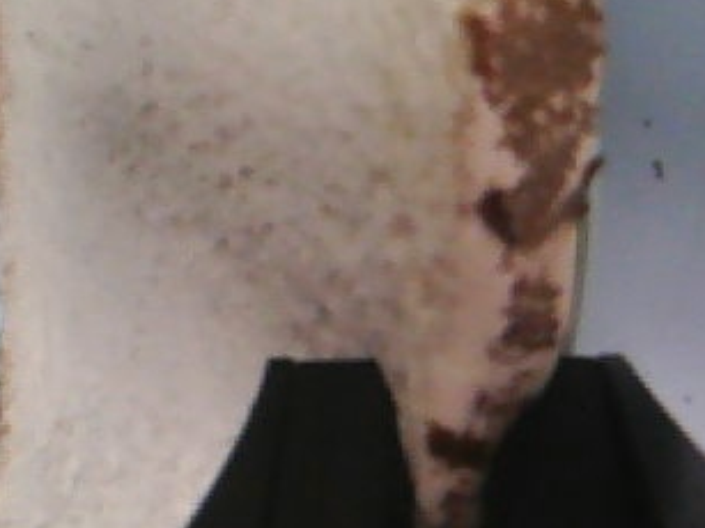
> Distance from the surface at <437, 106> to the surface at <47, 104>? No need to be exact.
~8 cm
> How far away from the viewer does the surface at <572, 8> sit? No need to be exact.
Close to 9 cm.
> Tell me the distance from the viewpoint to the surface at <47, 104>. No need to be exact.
It's about 16 cm away.
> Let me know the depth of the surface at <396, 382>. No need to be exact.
Depth: 10 cm.
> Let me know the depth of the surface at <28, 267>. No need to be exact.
Estimated at 17 cm.
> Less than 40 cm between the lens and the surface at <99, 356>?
yes
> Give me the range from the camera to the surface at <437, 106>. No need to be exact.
I'd say 10 cm.
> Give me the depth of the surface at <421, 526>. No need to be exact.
10 cm or so.
